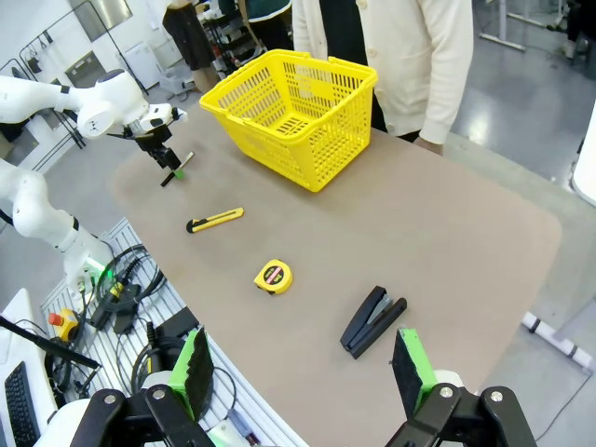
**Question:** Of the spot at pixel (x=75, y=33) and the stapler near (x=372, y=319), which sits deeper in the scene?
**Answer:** The spot at pixel (x=75, y=33), I'd say.

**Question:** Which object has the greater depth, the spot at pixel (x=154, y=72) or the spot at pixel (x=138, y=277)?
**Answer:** The spot at pixel (x=154, y=72), I'd say.

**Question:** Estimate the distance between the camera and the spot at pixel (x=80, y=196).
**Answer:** 2.87 m from the camera.

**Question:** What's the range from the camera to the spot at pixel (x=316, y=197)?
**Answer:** Approximately 0.71 m.

